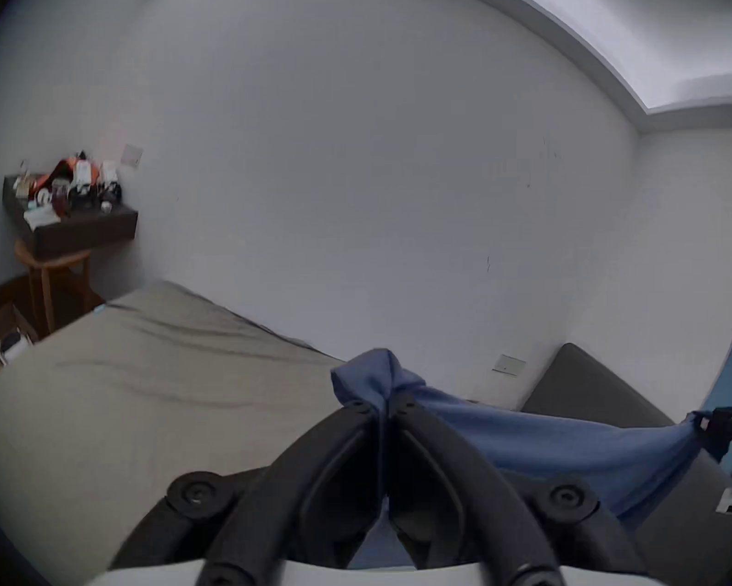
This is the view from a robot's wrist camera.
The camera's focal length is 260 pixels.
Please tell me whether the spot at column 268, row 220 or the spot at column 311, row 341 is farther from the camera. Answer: spot at column 311, row 341
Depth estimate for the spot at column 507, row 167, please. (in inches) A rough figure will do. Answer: 35
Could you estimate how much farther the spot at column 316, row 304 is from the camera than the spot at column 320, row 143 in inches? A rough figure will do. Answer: 8
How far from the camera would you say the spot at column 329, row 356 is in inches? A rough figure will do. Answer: 44
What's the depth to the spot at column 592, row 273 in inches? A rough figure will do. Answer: 39
